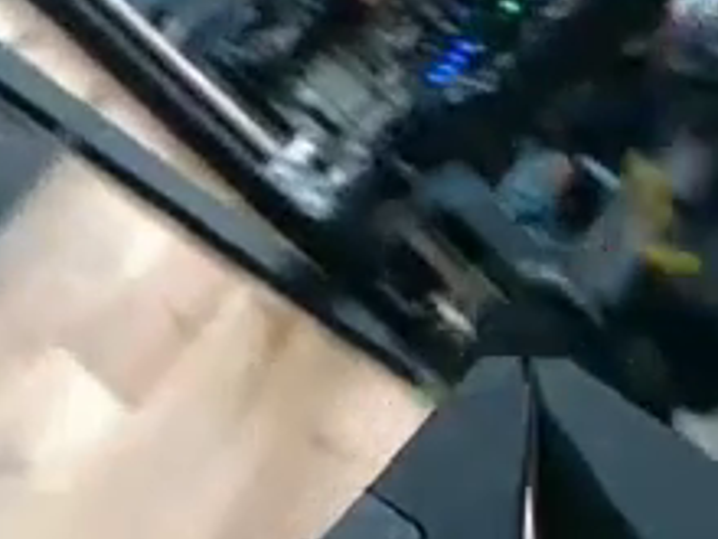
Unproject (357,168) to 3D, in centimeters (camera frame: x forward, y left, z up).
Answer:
(78.4, 0.0, 7.6)

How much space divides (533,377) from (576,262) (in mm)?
275

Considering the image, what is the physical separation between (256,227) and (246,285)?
81mm

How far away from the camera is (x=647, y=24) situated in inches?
26.30

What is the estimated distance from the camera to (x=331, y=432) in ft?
1.865

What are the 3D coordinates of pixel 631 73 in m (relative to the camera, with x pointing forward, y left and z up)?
(0.687, -0.181, 0.130)

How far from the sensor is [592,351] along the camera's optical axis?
1.120ft

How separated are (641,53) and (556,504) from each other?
0.634 meters

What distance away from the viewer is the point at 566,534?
3.38 inches

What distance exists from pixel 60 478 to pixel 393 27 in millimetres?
1727

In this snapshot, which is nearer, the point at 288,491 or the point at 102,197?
the point at 288,491

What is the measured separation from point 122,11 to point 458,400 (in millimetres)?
692

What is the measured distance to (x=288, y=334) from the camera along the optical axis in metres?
0.622

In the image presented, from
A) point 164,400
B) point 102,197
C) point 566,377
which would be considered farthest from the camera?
point 102,197

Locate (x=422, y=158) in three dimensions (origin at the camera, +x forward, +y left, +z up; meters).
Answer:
(0.761, -0.047, 0.081)

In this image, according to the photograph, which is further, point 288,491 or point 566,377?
point 288,491

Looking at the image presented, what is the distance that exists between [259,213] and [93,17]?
0.173 m

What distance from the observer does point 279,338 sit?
0.615m

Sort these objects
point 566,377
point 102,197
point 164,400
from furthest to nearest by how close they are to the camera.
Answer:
point 102,197, point 164,400, point 566,377

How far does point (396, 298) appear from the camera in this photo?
771 mm

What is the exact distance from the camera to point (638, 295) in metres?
0.344

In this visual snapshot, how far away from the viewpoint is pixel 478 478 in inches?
3.01
